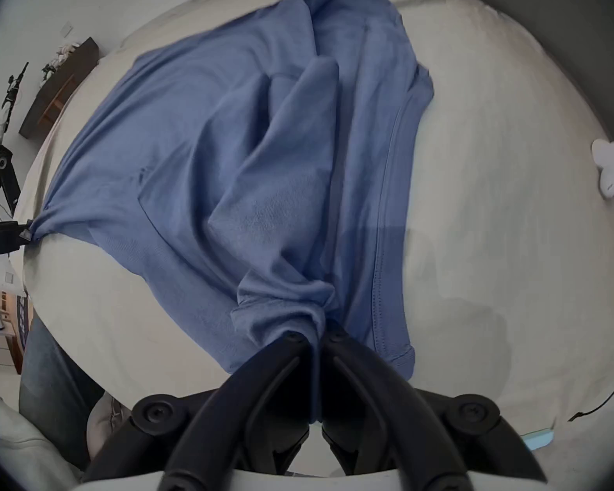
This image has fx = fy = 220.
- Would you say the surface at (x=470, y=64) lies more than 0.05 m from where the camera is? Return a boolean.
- True
